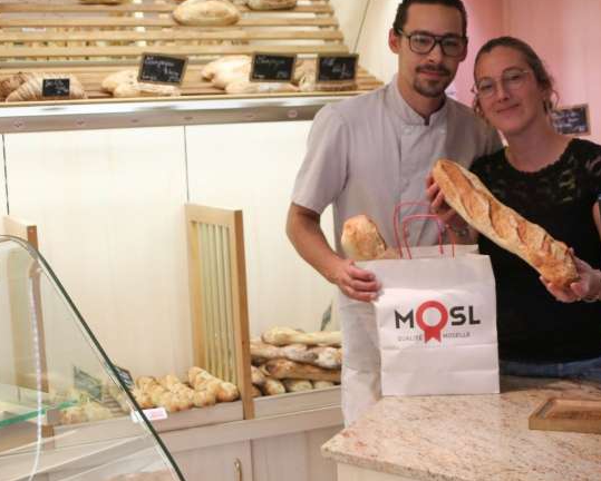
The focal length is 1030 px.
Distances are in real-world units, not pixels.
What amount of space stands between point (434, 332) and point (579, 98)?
2.36 metres

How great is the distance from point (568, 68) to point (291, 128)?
1.20m

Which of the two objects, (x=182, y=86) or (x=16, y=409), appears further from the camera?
(x=182, y=86)

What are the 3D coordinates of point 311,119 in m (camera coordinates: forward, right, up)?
(3.69, 0.04, 0.44)

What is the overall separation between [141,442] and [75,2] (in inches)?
97.2

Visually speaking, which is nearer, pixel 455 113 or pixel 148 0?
pixel 455 113

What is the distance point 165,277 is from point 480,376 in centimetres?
190

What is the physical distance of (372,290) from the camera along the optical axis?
7.30 feet

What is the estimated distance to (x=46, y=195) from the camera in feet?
12.2

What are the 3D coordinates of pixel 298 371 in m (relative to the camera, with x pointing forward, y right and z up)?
(3.73, -0.01, -0.48)

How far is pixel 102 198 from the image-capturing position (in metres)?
3.81

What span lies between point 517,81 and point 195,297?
1768 mm

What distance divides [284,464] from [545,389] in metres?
1.51

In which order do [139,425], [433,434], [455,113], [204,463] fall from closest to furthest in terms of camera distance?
[139,425] → [433,434] → [455,113] → [204,463]

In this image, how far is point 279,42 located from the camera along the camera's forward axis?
3.99 m

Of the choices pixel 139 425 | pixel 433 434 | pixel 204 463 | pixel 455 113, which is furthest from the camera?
pixel 204 463

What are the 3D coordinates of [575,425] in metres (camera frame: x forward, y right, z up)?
(2.00, 0.53, -0.36)

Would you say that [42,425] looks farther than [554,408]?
No

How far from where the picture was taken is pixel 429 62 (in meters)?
2.75

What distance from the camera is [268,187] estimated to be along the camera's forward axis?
13.3 ft

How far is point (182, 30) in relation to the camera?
3767 mm

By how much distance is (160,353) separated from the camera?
12.8 feet

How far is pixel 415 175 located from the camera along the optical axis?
2.86 metres
